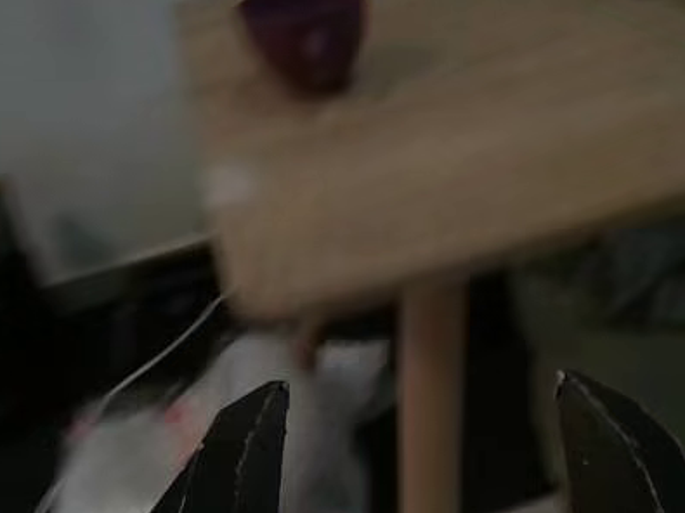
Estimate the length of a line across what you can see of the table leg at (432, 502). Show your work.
Real size ≈ 4.6 cm
Edge pixels: (399, 501), (458, 503)
Apparent size = √((458 − 399)² + (503 − 501)²) = 59 px
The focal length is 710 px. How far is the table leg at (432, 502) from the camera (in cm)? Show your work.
Distance = focal length × real size / apparent size = 710 × 4.6 / 59 = 55.4 cm
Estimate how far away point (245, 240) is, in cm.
36.1
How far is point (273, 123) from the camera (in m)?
0.471
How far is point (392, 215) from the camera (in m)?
0.354
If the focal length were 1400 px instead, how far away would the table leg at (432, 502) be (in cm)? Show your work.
Distance = focal length × real size / apparent size = 1400 × 4.6 / 59 = 109.2 cm
